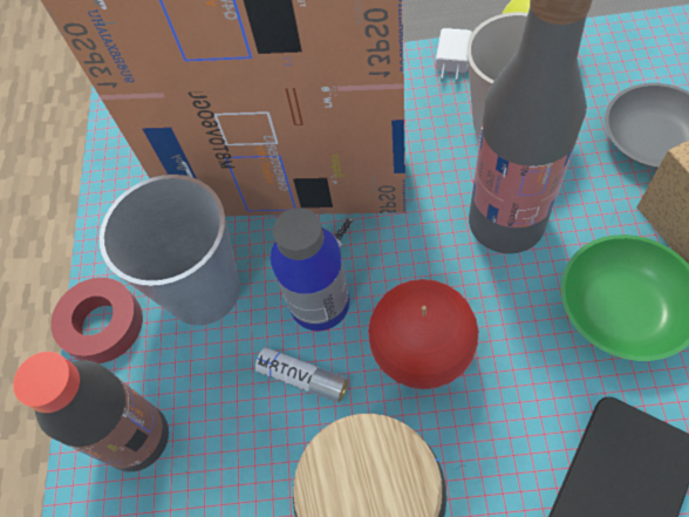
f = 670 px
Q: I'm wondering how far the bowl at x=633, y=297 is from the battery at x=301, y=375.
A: roughly 24.6 cm
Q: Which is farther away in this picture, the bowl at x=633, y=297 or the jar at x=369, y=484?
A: The bowl is the farther one.
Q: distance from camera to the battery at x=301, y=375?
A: Close to 46.5 cm.
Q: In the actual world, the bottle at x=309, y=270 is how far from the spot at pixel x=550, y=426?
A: roughly 19.5 cm
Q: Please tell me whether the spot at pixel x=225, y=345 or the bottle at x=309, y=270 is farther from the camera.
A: The spot at pixel x=225, y=345, it's more distant.
